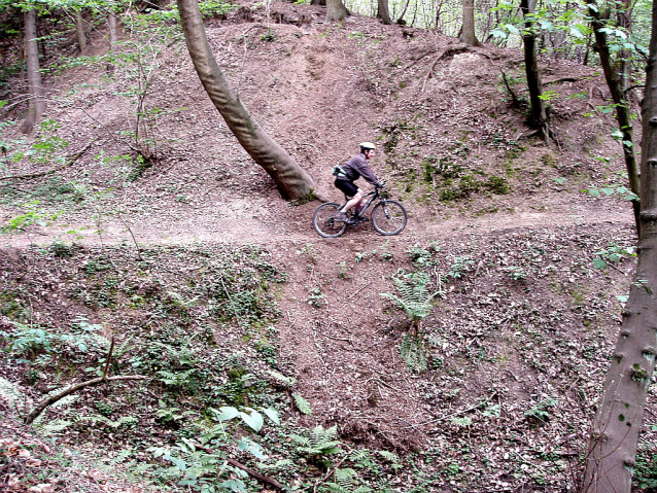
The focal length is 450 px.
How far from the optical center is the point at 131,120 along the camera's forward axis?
15117 mm

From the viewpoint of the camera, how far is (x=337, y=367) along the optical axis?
7688 mm

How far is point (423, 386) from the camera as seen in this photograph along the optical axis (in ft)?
24.5

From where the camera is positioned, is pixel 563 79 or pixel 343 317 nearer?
pixel 343 317

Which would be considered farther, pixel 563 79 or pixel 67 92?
pixel 67 92

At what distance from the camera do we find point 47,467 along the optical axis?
3797 mm

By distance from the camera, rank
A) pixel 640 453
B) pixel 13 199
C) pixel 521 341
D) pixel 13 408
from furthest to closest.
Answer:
pixel 13 199 → pixel 521 341 → pixel 640 453 → pixel 13 408

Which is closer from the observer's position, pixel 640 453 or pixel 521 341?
pixel 640 453

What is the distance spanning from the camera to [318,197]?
11547 mm

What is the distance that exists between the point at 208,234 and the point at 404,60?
9929mm

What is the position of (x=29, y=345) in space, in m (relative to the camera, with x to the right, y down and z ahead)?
(-4.01, 1.33, 6.04)

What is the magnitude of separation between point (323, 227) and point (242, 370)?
4.51m

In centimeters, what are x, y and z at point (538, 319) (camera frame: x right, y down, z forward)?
(372, 130, 798)

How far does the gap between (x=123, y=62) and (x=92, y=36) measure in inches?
230

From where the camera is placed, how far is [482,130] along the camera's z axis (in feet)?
40.9

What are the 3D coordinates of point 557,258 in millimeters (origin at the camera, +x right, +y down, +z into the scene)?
(4454, 240, 8750)

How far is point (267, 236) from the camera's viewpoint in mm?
10422

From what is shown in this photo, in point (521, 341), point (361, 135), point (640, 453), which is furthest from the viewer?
point (361, 135)

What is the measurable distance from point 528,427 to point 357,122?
33.9 ft

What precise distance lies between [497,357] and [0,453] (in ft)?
22.4

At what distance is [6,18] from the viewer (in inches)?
814

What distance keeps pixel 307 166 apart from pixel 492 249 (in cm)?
590

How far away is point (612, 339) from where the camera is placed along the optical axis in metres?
7.58
